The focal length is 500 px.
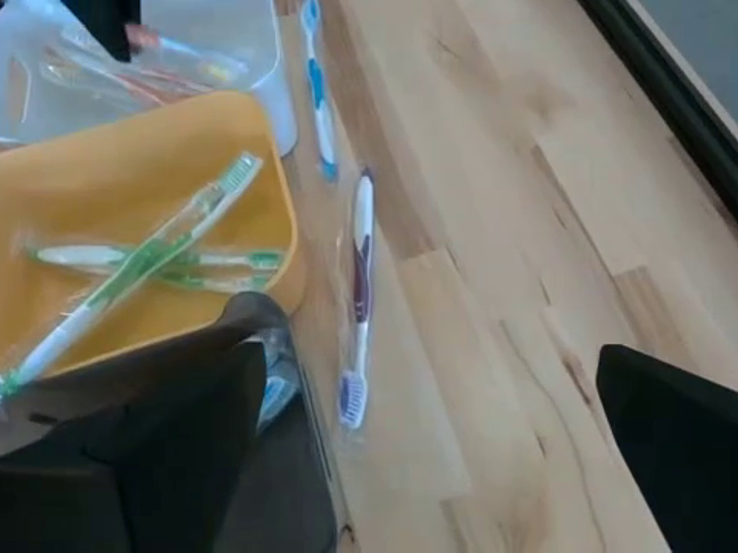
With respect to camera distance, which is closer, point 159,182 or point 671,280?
point 671,280

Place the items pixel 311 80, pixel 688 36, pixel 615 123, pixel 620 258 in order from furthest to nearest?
pixel 688 36 → pixel 311 80 → pixel 615 123 → pixel 620 258

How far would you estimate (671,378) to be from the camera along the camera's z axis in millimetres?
84

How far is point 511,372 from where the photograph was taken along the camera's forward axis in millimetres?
301

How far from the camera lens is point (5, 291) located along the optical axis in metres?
0.327

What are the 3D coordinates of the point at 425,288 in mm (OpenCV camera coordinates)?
(37, 8, 329)

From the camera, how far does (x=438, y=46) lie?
0.416 meters

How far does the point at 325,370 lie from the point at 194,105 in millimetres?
184

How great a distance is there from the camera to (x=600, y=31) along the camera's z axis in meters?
0.401

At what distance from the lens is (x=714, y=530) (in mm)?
72

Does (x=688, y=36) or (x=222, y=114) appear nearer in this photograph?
(x=222, y=114)

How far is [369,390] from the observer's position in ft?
1.005

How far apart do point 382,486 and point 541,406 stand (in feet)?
0.342

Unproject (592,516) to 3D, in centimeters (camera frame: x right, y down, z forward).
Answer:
(12.2, 13.1, 26.4)

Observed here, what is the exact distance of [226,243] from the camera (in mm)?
346

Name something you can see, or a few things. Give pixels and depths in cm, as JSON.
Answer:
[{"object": "orange tray", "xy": [109, 185], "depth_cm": 34.1}]

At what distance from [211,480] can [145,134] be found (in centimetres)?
29.2

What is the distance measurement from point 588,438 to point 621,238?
0.442 ft
